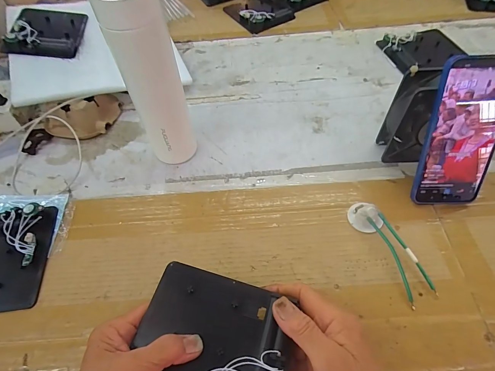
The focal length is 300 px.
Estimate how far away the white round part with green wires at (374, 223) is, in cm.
33.9
